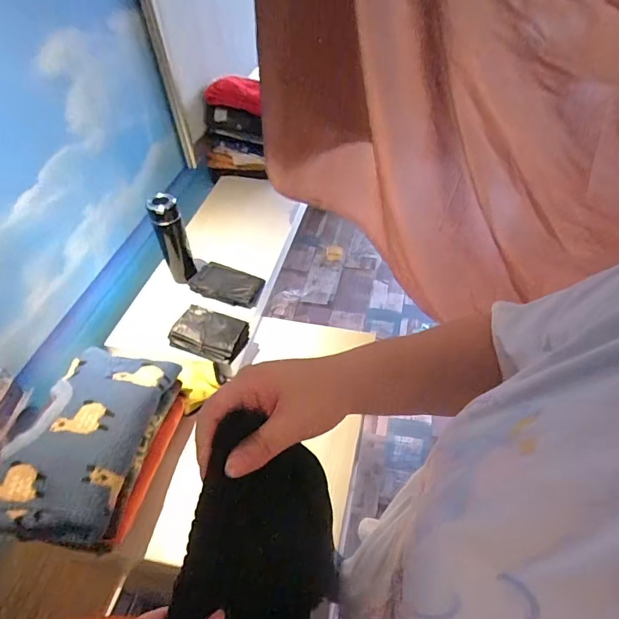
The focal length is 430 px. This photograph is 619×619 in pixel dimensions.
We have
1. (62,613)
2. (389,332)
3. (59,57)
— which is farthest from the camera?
(389,332)

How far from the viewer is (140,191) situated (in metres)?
1.143

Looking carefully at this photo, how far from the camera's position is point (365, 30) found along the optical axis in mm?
705

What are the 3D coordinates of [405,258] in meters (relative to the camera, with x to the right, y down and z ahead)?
(0.239, -0.116, 1.057)

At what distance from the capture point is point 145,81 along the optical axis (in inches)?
42.02

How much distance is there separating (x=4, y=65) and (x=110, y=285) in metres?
0.444

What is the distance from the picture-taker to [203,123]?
53.35 inches

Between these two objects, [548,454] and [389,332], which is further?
[389,332]

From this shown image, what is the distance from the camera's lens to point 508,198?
2.622 feet

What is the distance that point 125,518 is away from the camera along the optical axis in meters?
0.694

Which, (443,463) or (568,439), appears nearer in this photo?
(568,439)

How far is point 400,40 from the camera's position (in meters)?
0.697

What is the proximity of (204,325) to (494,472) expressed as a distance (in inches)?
32.42

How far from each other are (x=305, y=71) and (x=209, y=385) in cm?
63.0

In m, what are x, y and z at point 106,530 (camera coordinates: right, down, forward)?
(-0.308, 0.340, 0.629)

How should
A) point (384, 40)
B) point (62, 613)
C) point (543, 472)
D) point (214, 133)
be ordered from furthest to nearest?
point (214, 133)
point (62, 613)
point (384, 40)
point (543, 472)

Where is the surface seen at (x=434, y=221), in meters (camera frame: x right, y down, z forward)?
(0.288, -0.190, 0.989)

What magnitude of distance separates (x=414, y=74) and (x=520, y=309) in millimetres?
527

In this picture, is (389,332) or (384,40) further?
(389,332)

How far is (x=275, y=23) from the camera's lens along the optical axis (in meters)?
0.745

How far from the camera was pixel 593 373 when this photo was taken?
22.5 cm

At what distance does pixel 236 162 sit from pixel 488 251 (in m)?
0.845

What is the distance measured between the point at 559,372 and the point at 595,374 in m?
0.022
